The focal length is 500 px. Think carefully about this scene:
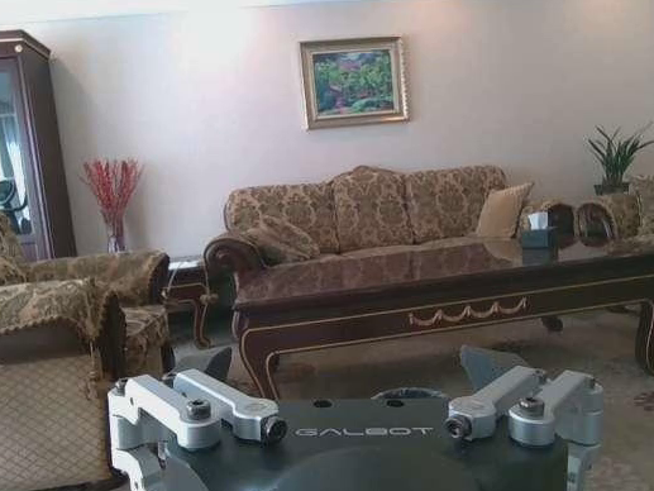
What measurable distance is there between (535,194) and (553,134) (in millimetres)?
528

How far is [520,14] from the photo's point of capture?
3930mm

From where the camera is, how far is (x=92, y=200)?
3.622m

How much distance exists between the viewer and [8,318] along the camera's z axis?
4.291 feet

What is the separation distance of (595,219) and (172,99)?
9.706 feet

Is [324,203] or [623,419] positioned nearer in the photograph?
[623,419]

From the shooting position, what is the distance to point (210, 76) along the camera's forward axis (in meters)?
3.665

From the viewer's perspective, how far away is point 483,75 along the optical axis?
12.874 feet

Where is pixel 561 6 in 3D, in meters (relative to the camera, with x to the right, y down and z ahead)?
(1.877, -1.915, 3.970)

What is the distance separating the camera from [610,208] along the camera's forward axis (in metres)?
2.797

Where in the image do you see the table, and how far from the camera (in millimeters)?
(447,292), 1819 millimeters

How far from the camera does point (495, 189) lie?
363.9cm

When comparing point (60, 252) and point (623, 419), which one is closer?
point (623, 419)

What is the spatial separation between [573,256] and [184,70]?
2.955 meters

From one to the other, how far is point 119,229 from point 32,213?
551mm

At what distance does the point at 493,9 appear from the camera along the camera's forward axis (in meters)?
3.901

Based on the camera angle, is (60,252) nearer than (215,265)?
No

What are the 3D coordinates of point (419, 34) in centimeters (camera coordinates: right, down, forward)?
(71.5, -163.1, 383.9)
